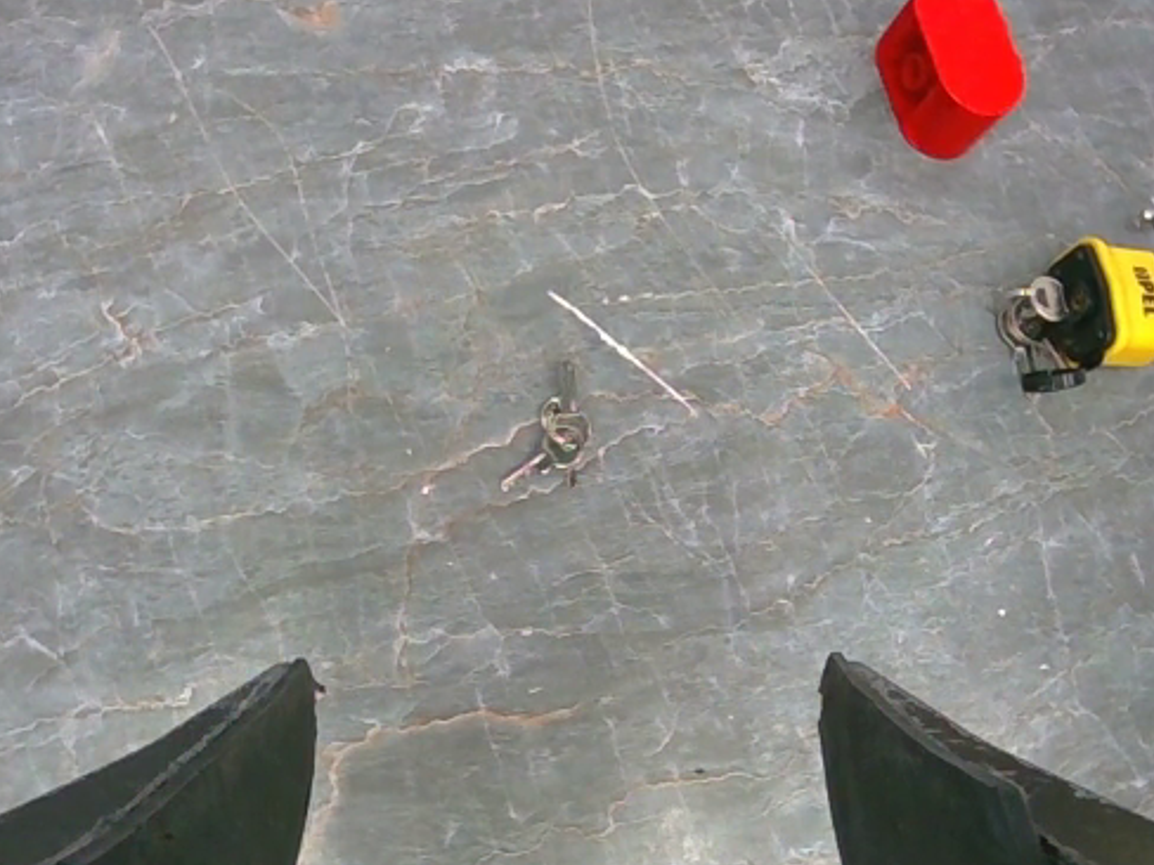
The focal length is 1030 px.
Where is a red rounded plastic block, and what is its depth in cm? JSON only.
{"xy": [947, 57], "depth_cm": 39.2}
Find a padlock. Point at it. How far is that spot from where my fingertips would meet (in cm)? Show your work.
Where the fingertips would meet: at (570, 686), depth: about 14.9 cm
Padlock: at (1093, 317), depth: about 39.4 cm
Forward = object depth - fingertip depth = 39.4 - 14.9 = 24.5 cm
Right of the fingertips: about 19.9 cm
Down from the fingertips: about -11.2 cm
Total distance = sqrt(forward^2 + right^2 + down^2) = sqrt(24.5^2 + 19.9^2 + (-11.2)^2) = 33.5 cm
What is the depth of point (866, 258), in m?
0.404
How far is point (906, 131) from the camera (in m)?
0.416
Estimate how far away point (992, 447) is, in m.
0.399
